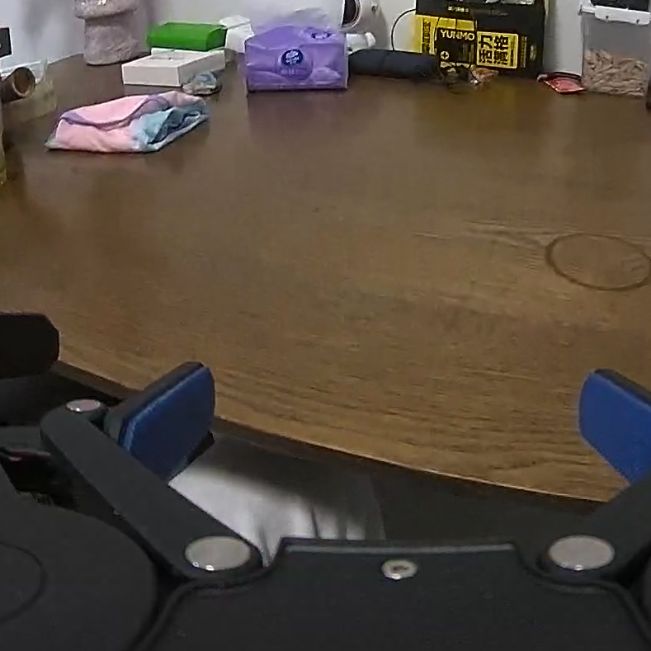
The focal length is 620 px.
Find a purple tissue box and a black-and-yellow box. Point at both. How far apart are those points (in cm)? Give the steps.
Purple tissue box: at (285, 58), depth ≈ 77.2 cm
Black-and-yellow box: at (502, 36), depth ≈ 85.2 cm
Offset across the image ≈ 30.1 cm
Depth offset = 85.2 - 77.2 = 8.0 cm
Straight-line distance = sqrt(offset across the image^2 + depth offset^2) = sqrt(30.1^2 + 8.0^2) = 31.1 cm
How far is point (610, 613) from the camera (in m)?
0.048
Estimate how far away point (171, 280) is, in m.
0.420
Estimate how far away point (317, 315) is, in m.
0.388
